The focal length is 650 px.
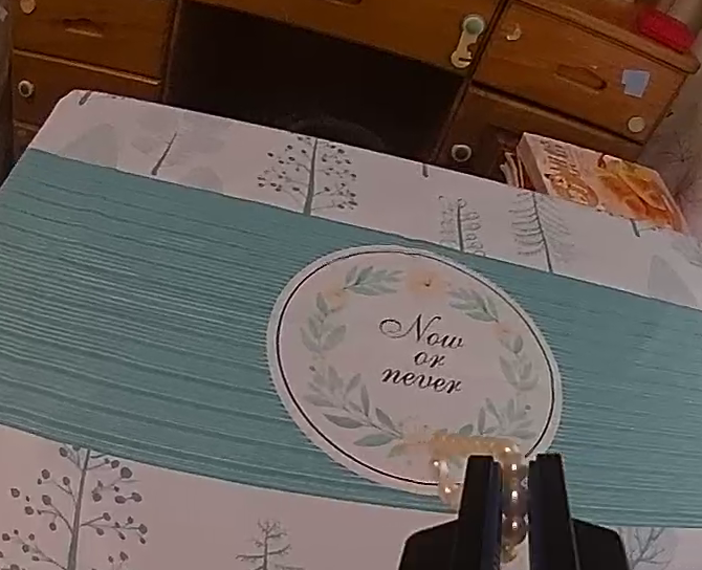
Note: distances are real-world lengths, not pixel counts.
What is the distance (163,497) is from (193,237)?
19.8cm

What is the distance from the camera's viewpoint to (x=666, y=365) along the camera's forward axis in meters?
0.480

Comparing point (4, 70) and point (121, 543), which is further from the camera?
point (4, 70)

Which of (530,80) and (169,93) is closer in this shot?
(530,80)

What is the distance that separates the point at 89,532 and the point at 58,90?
1007 mm

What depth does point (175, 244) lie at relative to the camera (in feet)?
1.477

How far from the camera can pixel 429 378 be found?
420mm

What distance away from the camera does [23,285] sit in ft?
1.289

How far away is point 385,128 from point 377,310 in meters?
0.699

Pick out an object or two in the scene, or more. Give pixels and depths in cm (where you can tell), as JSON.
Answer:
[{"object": "pearl necklace", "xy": [514, 498]}, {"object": "table", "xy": [114, 288], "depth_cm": 41.0}]

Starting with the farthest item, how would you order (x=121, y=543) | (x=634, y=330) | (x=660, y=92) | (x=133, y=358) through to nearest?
(x=660, y=92)
(x=634, y=330)
(x=133, y=358)
(x=121, y=543)

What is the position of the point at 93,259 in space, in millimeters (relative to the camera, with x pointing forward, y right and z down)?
(422, -180, -18)

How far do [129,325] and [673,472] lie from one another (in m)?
0.383

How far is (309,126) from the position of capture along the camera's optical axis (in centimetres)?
110.7

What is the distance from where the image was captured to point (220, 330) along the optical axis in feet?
1.337

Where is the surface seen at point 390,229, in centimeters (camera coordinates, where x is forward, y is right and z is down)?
(51.4, 3.1, -4.4)

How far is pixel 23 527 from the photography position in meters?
0.290

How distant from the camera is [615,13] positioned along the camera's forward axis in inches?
37.25
